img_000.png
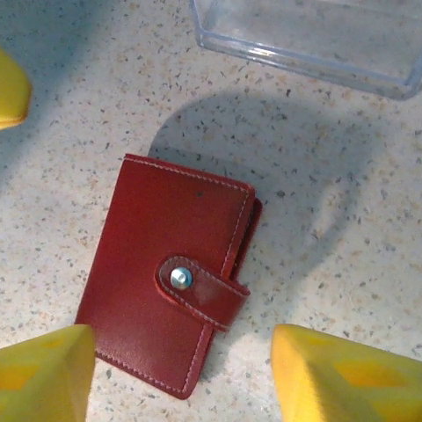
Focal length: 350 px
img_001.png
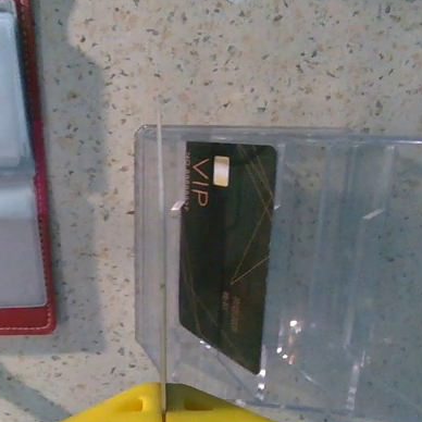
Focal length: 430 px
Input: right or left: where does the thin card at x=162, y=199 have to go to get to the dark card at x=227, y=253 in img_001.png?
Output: Right
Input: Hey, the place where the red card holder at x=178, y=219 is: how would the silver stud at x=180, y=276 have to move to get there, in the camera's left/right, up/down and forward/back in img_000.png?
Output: 0.1 centimeters to the left, 2.5 centimeters up, 1.3 centimeters forward
